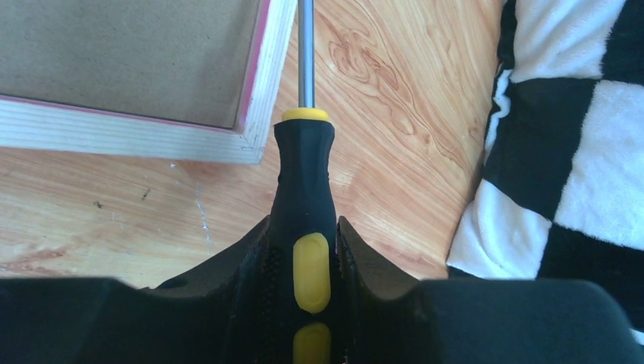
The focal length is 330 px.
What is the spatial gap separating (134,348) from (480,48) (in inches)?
14.89

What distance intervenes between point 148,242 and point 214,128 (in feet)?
0.21

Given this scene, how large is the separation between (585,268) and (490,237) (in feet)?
0.31

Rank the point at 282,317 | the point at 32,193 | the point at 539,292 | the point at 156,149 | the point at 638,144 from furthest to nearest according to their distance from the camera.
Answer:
the point at 638,144
the point at 156,149
the point at 32,193
the point at 282,317
the point at 539,292

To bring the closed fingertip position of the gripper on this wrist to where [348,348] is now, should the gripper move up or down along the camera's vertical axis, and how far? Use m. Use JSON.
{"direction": "down", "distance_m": 0.024}

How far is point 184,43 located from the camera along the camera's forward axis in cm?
13.7

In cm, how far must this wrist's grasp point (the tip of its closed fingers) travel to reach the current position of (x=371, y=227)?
15.7

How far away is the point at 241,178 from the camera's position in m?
0.18

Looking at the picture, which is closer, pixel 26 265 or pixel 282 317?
pixel 282 317

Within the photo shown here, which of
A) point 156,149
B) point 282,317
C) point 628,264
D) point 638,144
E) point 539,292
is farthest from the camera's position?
point 628,264

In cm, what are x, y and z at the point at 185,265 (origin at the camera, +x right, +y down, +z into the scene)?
(-7.1, 4.5, 17.3)

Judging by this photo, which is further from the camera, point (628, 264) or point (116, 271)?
point (628, 264)

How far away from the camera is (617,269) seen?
12.57 inches

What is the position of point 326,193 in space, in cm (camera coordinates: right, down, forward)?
(0.2, 0.4, 10.4)

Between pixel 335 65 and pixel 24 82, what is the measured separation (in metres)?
0.15

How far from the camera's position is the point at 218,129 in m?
0.16

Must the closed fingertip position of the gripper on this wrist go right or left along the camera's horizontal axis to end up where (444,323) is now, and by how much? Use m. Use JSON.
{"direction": "right", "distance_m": 0.018}

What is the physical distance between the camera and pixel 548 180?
1.121 ft

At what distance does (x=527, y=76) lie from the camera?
34.2 centimetres

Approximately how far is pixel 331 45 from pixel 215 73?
0.08m

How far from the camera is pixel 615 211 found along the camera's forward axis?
0.983 ft

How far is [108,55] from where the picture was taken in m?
0.12

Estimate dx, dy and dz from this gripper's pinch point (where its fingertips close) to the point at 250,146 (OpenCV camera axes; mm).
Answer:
(-31, -37, 26)

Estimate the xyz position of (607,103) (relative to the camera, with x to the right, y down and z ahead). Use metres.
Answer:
(0.249, -0.066, 0.280)

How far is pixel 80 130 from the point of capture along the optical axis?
12.1cm

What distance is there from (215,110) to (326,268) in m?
0.10

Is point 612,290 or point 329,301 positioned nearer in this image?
point 329,301
